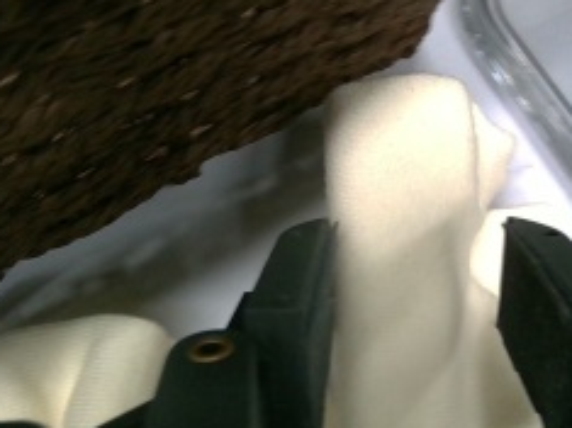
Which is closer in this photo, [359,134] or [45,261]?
[359,134]

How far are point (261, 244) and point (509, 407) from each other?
0.07 m

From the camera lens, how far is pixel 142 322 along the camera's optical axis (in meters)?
0.10

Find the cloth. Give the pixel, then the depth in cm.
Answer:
(405,290), 10.2 cm

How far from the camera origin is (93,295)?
140 millimetres

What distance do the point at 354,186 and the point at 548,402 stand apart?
2.01 inches

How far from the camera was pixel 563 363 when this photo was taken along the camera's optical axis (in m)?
0.07

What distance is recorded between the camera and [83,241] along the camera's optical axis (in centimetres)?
14.3

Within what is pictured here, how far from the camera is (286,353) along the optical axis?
7.3 cm

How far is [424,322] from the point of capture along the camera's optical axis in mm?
103

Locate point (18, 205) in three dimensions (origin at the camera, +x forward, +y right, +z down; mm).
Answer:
(118, -54, -2)

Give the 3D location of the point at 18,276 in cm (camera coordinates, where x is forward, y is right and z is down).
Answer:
(14.1, -6.5, 1.5)

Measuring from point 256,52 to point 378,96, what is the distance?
30 millimetres

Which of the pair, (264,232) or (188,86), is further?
(264,232)

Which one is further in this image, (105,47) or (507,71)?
(507,71)

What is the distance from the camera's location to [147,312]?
139 mm

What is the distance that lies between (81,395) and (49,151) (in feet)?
0.15

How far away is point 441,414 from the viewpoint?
4.09 inches
